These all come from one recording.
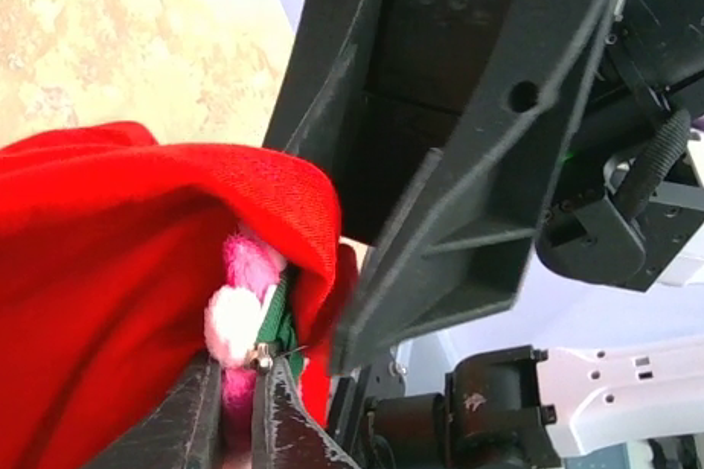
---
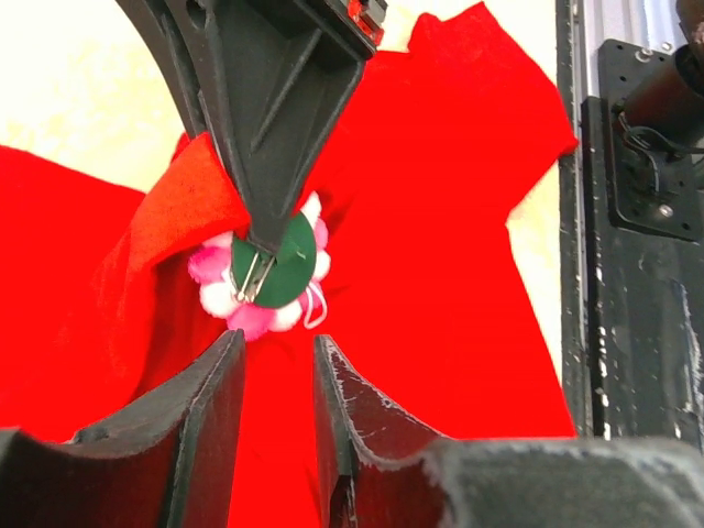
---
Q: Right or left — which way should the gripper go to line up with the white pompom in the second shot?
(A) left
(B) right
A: (A) left
